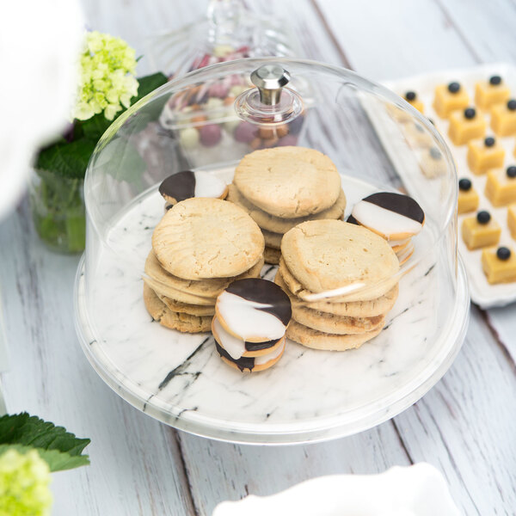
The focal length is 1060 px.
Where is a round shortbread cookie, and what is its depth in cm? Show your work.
Pixel: (344, 307)
Endpoints: (274, 282), (391, 307)
Size in the image = sqrt((391 - 274)^2 + (307 - 282)^2) = 120 px
Physical size ≈ 8.6 cm
Distance from the camera = focal length * physical size / size in the image = 1060 * 8.6 / 120 = 76.0 cm
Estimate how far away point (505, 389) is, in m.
0.853
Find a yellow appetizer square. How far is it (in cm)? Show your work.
Pixel: (484, 155)
Endpoints: (468, 162), (502, 148)
Size in the image = sqrt((502 - 468)^2 + (162 - 148)^2) = 37 px
Physical size ≈ 3.6 cm
Distance from the camera = focal length * physical size / size in the image = 1060 * 3.6 / 37 = 103.1 cm
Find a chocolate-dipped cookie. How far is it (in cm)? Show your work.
Pixel: (254, 310)
Endpoints: (216, 303), (291, 316)
Size in the image = sqrt((291 - 216)^2 + (316 - 303)^2) = 76 px
Physical size ≈ 5.3 cm
Distance from the camera = focal length * physical size / size in the image = 1060 * 5.3 / 76 = 73.9 cm
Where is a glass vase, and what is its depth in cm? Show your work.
Pixel: (58, 211)
Endpoints: (46, 170), (71, 253)
Size in the image = sqrt((71 - 46)^2 + (253 - 170)^2) = 87 px
Physical size ≈ 7.6 cm
Distance from the camera = focal length * physical size / size in the image = 1060 * 7.6 / 87 = 92.6 cm
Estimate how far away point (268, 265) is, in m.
0.821
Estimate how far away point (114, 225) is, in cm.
85.8
